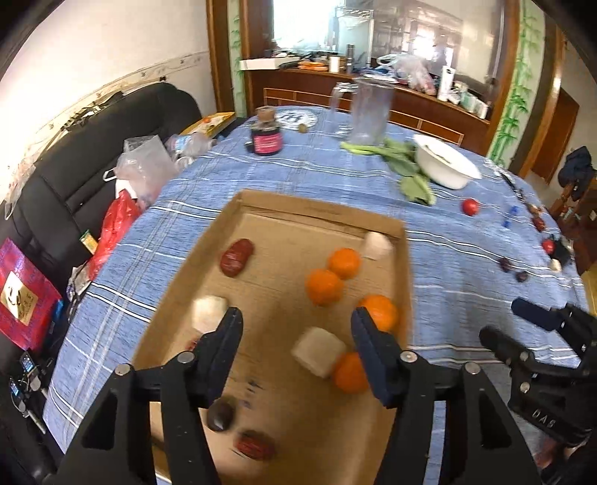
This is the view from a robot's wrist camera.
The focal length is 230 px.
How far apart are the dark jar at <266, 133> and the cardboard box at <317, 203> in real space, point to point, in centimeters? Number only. 20
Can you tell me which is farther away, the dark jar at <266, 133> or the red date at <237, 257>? dark jar
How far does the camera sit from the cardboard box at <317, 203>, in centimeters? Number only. 26
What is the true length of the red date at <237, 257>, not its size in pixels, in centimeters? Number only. 4
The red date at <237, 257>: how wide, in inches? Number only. 1
